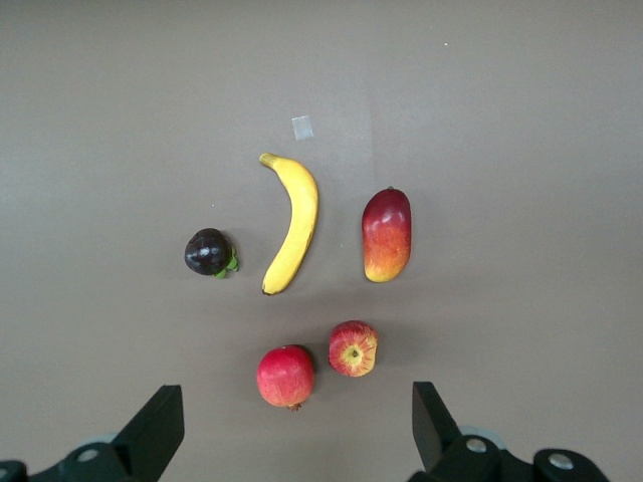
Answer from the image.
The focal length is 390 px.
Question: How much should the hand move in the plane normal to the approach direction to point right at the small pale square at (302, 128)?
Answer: Left: 0.8 inches, up: 7.4 inches

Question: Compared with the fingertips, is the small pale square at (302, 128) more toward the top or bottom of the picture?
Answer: Top

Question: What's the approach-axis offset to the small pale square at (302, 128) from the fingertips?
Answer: About 14.8 inches

